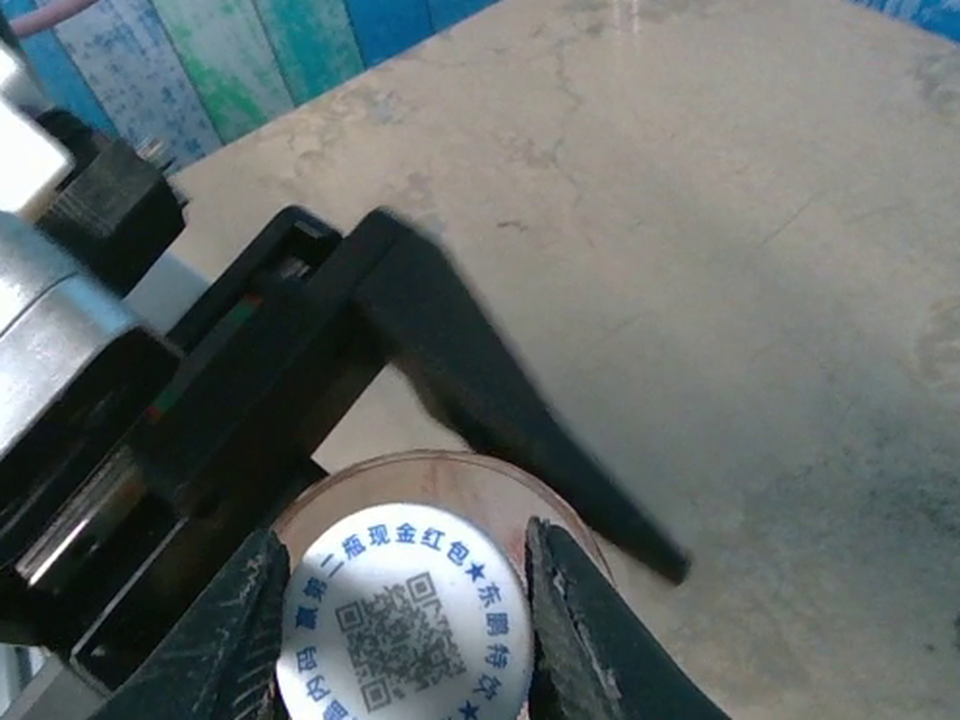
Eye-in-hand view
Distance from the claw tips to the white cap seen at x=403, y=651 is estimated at 19 mm.
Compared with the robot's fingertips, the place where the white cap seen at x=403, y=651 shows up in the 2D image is lower.
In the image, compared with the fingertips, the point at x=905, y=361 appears higher.
